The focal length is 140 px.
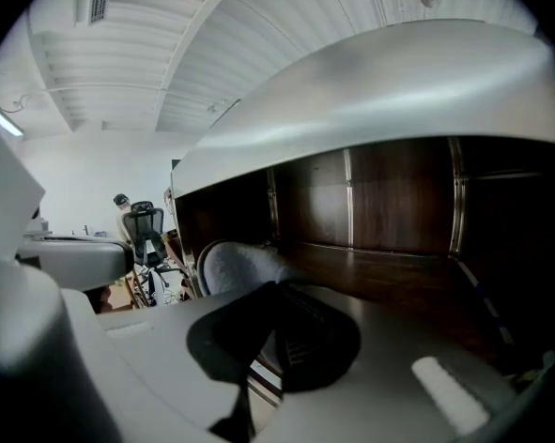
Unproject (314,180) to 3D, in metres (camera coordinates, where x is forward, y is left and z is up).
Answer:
(0.527, -0.143, 0.159)

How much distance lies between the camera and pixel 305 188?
55.9 cm

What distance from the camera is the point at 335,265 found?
0.38 meters

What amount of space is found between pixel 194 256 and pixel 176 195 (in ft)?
0.65

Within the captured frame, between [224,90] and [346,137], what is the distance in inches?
114.95

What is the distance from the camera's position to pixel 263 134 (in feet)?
0.34

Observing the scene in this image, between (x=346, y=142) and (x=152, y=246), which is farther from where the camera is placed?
(x=152, y=246)

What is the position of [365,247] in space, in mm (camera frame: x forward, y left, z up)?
(444, -307, -93)

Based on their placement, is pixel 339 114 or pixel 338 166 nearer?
pixel 339 114

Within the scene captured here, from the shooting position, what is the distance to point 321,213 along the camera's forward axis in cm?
53.3

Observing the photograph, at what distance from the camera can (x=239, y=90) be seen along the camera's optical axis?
184.0 centimetres

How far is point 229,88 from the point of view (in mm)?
1743

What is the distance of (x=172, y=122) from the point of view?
228.5 centimetres

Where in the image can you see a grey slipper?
(230, 266)

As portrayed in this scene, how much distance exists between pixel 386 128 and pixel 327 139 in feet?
0.11

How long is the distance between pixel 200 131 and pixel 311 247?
3.93 m

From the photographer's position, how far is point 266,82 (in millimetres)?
85
